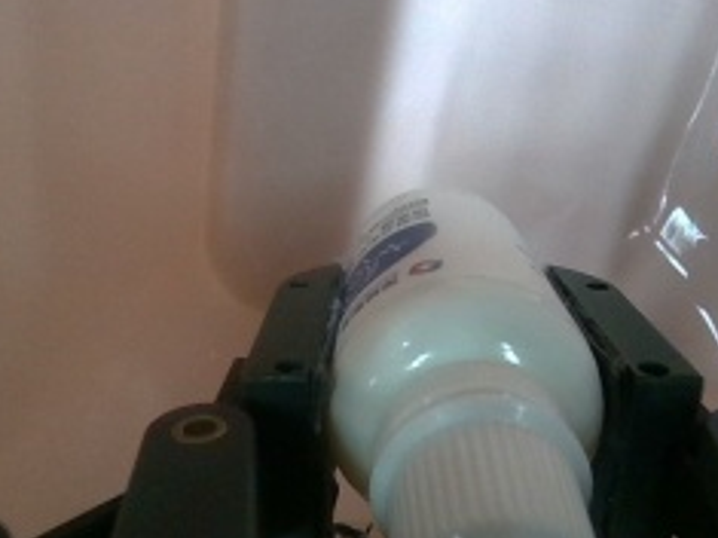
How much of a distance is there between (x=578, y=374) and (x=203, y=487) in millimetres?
44

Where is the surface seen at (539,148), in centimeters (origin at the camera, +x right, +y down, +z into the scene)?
(3.8, -2.5, 13.9)

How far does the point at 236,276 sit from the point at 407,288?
0.278 feet

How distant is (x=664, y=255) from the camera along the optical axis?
0.480ft

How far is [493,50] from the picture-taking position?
0.132 meters

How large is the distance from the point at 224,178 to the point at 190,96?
0.019 m

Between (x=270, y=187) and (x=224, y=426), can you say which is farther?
(x=270, y=187)

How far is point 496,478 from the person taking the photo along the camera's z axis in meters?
0.061

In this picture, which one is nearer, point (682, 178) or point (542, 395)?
point (542, 395)

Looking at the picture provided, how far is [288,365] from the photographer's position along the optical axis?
0.082 m

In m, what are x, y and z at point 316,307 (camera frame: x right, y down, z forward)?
(-0.006, 0.006, 0.096)

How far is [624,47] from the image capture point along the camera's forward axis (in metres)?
0.130

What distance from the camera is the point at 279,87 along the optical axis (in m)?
0.139

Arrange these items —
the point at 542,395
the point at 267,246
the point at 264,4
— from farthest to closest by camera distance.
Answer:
the point at 267,246 → the point at 264,4 → the point at 542,395

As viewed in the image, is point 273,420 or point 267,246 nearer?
point 273,420

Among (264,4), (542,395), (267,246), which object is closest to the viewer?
(542,395)

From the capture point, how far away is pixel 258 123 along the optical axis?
0.142m

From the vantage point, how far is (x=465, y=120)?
0.454 feet

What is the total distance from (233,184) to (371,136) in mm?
32

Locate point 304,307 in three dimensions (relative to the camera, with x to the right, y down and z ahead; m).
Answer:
(-0.008, 0.006, 0.096)

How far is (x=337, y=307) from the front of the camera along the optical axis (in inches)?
3.85

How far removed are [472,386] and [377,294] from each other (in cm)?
2.0
